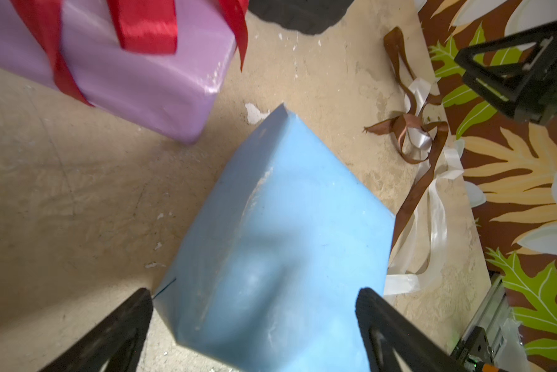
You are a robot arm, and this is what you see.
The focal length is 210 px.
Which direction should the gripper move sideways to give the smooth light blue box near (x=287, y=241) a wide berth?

Left

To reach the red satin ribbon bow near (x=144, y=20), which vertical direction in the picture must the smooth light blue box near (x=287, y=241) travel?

Up

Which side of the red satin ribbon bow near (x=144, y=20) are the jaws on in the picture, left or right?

Right

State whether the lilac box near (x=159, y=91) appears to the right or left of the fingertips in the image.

Left

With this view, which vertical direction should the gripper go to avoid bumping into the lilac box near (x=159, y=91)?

Down

